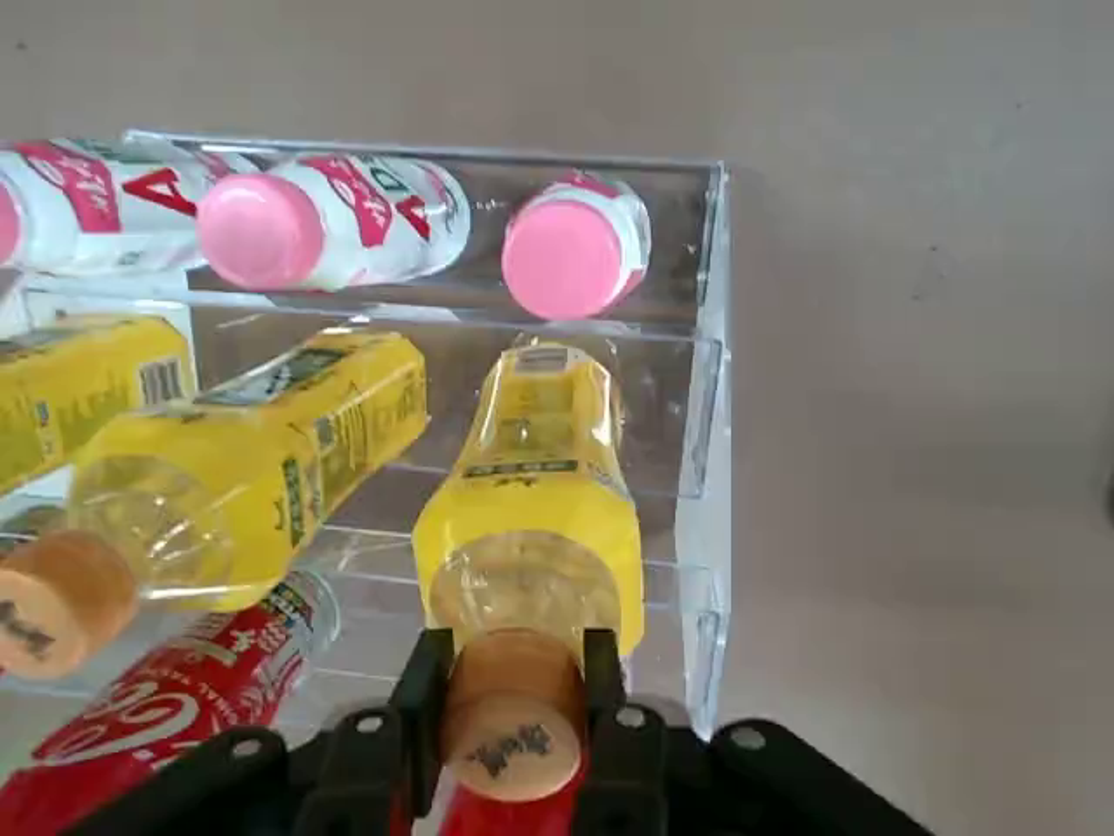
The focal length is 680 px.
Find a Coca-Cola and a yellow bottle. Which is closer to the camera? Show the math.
Coca-Cola: at (227, 674), depth ≈ 22.1 cm
Yellow bottle: at (195, 500), depth ≈ 18.5 cm
Depths: 18.5 < 22.1
Closer: yellow bottle
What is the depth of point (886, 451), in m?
0.431
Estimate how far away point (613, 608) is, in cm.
17.3
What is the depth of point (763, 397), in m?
0.429
